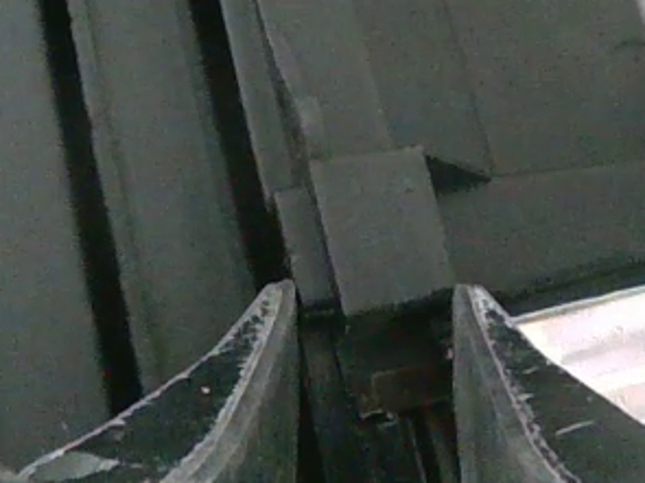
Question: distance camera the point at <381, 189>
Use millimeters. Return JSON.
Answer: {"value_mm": 144}

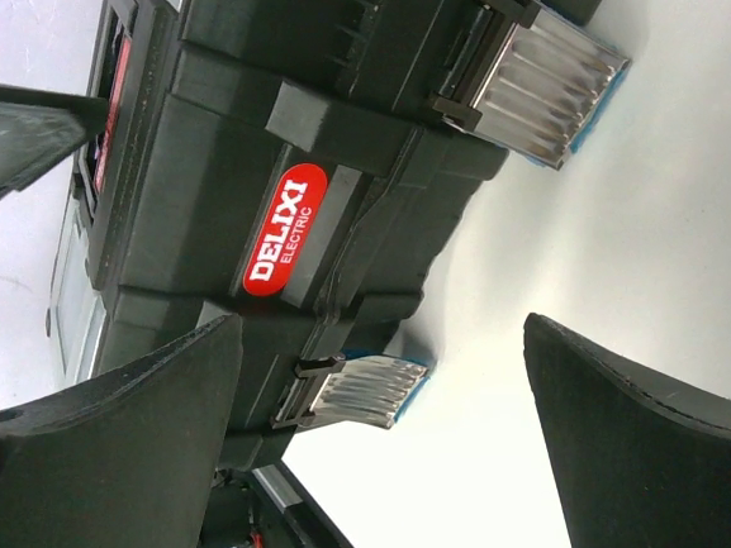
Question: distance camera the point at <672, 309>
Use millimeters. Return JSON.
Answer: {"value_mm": 248}

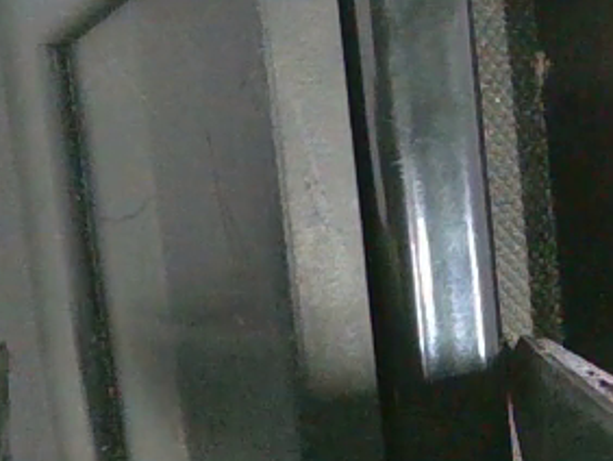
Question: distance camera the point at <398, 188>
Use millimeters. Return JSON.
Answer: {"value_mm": 122}

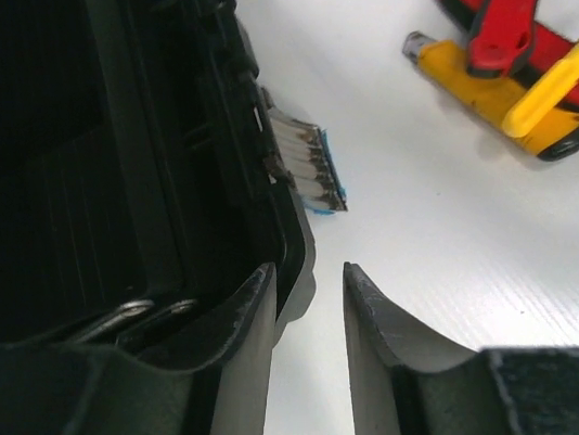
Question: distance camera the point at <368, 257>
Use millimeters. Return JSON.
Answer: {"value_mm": 288}

